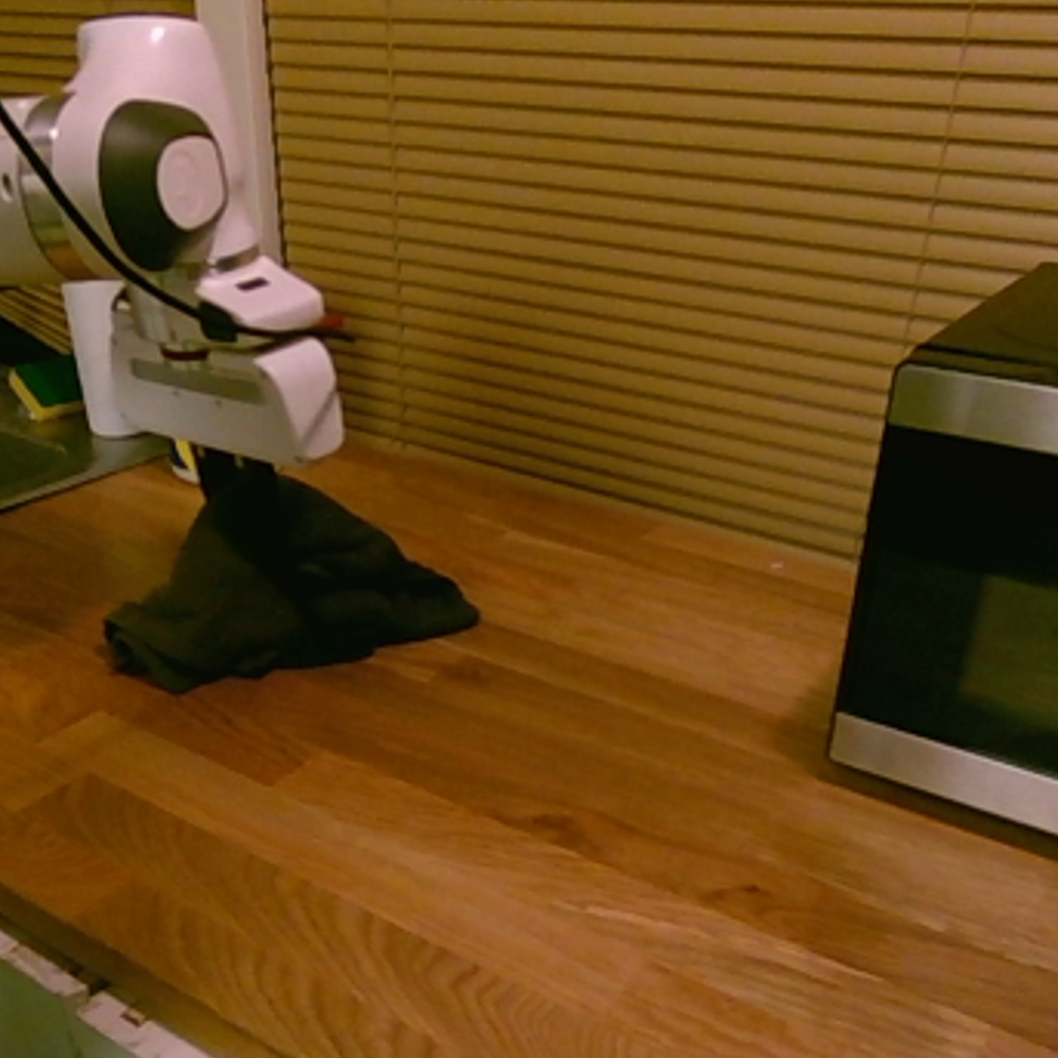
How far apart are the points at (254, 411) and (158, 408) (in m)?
0.108
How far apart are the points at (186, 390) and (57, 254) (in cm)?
16.2
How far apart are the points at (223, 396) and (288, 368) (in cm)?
7.0
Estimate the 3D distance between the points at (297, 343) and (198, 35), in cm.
17.2
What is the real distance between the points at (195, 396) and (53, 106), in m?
0.205
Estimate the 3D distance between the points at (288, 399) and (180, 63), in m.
0.186
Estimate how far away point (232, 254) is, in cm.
73.0
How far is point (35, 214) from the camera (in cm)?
62.8
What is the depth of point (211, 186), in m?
0.666
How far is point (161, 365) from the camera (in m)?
0.811
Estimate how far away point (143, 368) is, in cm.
82.7
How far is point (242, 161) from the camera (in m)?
0.724
